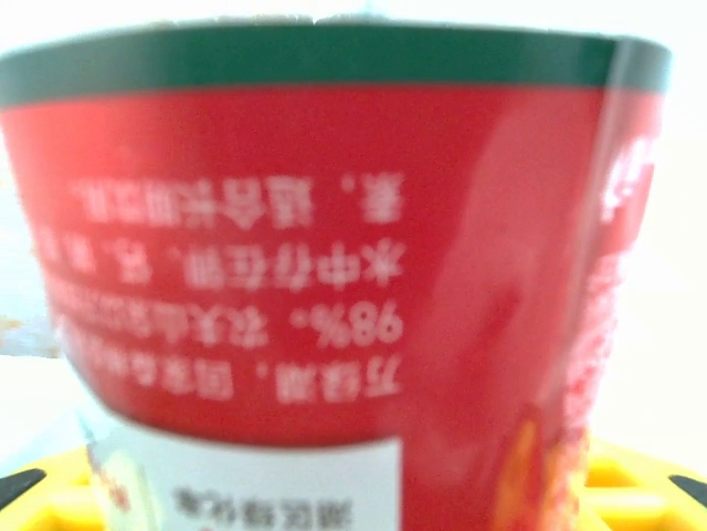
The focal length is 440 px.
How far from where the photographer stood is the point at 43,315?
35.9 cm

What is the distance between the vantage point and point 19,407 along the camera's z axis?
0.241m

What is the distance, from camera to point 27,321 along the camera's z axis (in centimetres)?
34.7

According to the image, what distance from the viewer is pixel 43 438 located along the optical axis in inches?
9.83

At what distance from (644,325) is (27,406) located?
0.656 meters

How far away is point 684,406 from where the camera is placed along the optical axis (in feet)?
1.892

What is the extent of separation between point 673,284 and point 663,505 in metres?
0.599

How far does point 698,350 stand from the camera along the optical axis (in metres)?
0.547

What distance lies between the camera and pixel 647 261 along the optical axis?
53.7 cm

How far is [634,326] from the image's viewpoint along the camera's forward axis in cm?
57.2

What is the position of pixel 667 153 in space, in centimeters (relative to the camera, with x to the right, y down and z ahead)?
(34.8, -12.3, 46.9)

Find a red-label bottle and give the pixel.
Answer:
(331, 254)

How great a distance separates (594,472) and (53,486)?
0.081 metres

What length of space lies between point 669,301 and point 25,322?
69.4 centimetres

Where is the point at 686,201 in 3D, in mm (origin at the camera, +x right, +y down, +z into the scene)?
(391, -74, 496)
